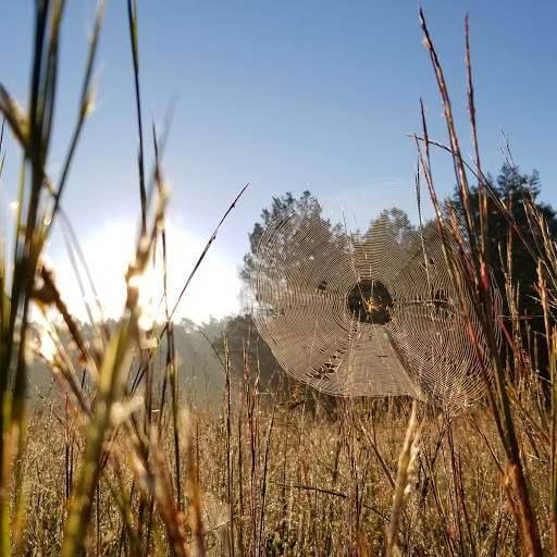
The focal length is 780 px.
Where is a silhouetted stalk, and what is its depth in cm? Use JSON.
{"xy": [481, 305], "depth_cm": 98.2}
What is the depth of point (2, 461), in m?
0.899
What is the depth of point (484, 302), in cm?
97.7
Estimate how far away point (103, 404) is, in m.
0.884
